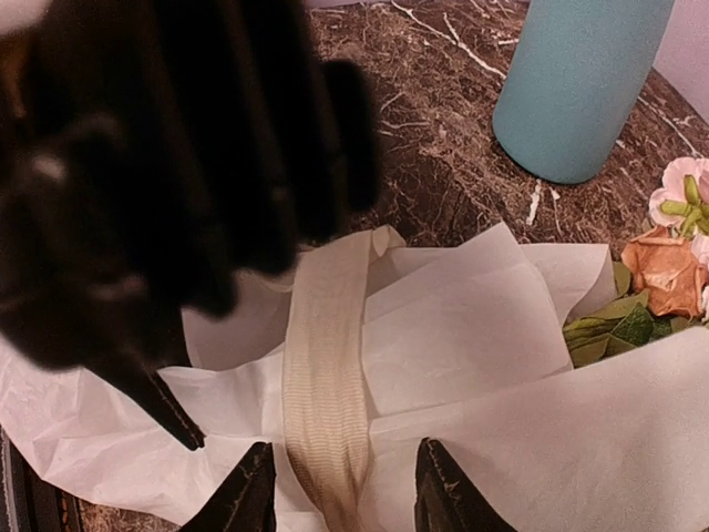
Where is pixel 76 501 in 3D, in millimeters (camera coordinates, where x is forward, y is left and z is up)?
(154, 157, -137)

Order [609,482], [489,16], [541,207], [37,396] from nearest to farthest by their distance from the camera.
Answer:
[609,482]
[37,396]
[541,207]
[489,16]

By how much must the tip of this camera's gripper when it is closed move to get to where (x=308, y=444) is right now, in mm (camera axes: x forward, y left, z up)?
(8, 11, 1)

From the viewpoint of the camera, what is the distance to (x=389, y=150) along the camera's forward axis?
0.270m

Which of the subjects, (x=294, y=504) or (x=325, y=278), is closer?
(x=294, y=504)

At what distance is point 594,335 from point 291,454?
144 mm

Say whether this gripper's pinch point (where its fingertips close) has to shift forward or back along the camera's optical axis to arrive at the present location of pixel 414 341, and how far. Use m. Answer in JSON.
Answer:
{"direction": "forward", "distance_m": 0.021}

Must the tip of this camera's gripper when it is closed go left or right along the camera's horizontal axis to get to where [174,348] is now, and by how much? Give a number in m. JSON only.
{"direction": "left", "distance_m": 0.048}

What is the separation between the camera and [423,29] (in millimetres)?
368

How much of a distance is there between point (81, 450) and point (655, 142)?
49.6 centimetres

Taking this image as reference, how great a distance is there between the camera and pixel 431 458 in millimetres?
81

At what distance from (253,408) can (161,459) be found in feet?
0.158

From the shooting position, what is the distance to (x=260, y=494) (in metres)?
0.077

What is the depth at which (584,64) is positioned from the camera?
168mm

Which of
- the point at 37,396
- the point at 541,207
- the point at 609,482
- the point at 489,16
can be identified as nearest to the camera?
the point at 609,482

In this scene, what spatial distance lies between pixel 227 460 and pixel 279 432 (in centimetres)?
2.2

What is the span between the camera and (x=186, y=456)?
11.4 centimetres

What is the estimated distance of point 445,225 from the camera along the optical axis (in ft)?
0.775

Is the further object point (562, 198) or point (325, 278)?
point (562, 198)

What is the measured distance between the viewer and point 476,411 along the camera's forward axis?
4.18 inches

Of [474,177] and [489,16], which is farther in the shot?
[489,16]

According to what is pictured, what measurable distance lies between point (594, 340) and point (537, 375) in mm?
68

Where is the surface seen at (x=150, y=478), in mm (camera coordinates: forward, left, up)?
(113, 72, -78)

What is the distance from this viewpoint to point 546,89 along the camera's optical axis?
0.648 feet

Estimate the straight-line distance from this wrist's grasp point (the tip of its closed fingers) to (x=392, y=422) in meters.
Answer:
0.019

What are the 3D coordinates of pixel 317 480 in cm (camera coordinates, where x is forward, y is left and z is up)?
(9.8, 0.8, -6.2)

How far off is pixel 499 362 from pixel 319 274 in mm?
65
